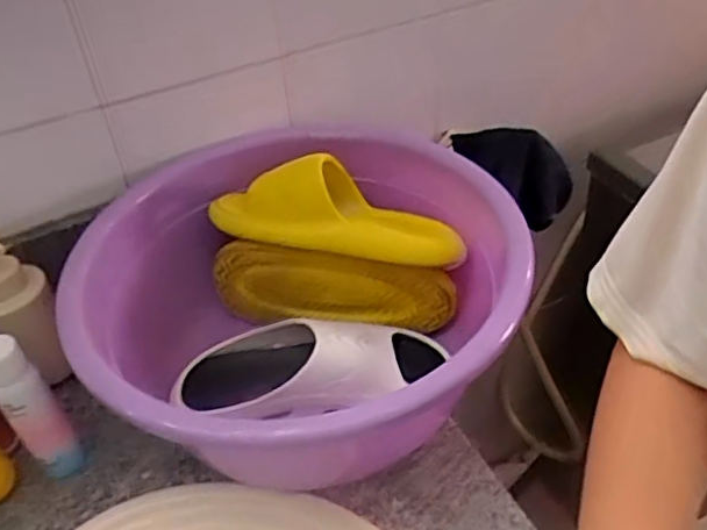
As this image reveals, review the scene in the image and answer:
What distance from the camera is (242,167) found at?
2.516ft

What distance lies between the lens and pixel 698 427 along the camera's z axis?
0.397 metres

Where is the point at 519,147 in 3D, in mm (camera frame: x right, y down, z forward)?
(199, -142, 822)

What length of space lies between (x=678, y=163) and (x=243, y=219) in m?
0.455

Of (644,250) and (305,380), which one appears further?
(305,380)

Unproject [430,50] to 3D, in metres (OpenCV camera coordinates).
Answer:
(0.096, -0.265, 0.847)

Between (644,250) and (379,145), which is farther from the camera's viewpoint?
(379,145)

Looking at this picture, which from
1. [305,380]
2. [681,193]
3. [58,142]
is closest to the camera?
[681,193]

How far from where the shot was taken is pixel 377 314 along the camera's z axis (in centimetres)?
76.5

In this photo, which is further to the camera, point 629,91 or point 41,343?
point 629,91

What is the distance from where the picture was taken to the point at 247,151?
0.767 metres

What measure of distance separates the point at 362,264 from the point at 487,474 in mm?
242

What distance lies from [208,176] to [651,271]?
50.3 centimetres

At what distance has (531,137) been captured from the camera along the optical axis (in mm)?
827

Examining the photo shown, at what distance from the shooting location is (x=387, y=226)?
2.339 ft

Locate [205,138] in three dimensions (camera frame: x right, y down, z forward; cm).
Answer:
(-17.4, -14.8, 80.8)

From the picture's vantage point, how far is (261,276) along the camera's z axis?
0.750 meters

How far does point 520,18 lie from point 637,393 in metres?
0.618

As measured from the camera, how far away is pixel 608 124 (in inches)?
40.84

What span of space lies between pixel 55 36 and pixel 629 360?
0.619 meters

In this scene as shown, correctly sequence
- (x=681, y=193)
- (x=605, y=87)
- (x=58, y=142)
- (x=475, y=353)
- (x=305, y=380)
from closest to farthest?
(x=681, y=193)
(x=475, y=353)
(x=305, y=380)
(x=58, y=142)
(x=605, y=87)

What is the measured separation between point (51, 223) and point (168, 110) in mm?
175

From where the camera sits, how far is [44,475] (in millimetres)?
684
